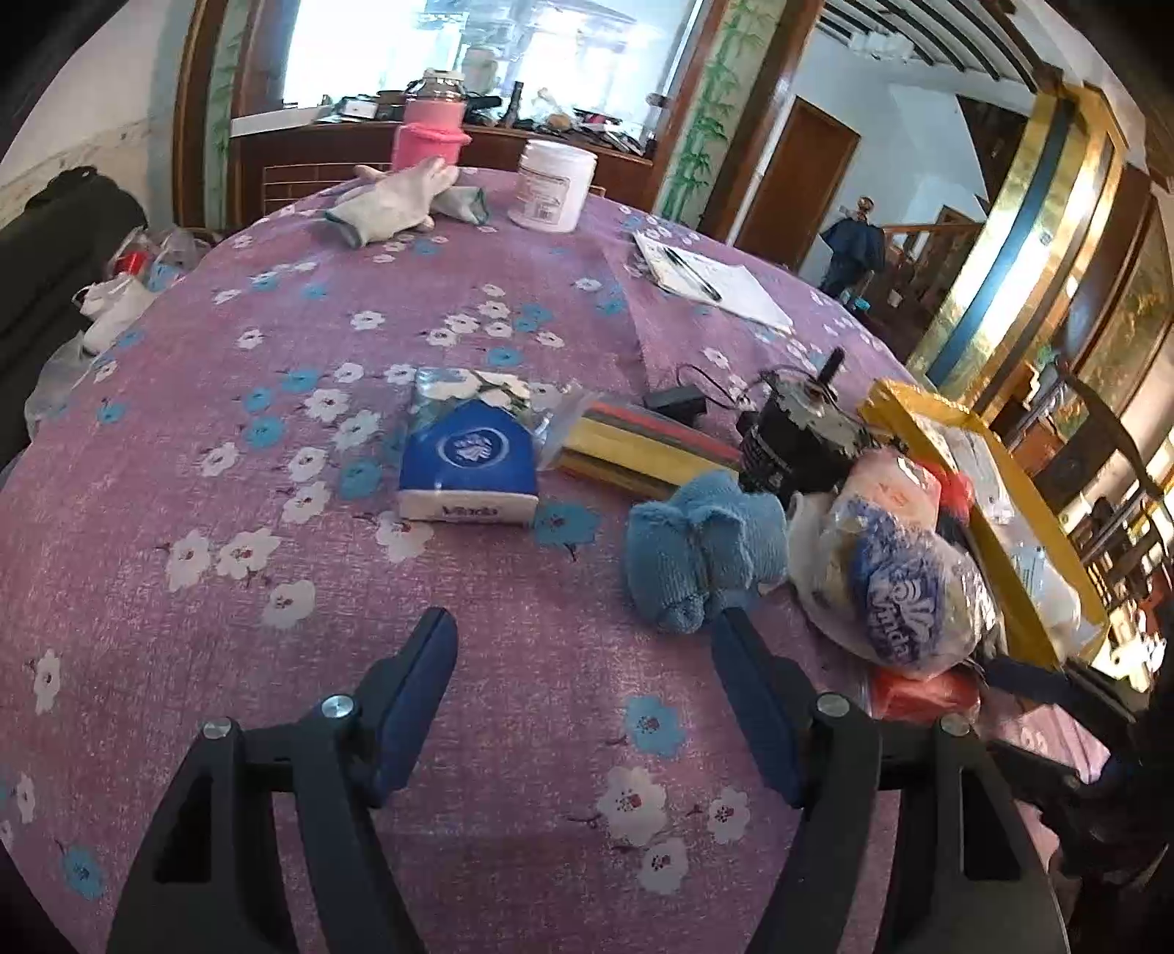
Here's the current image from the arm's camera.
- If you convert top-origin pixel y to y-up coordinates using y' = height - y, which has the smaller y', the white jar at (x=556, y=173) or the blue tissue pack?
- the blue tissue pack
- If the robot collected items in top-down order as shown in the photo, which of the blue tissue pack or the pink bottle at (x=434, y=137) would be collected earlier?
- the pink bottle
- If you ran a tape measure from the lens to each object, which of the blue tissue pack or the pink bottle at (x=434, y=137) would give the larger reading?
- the pink bottle
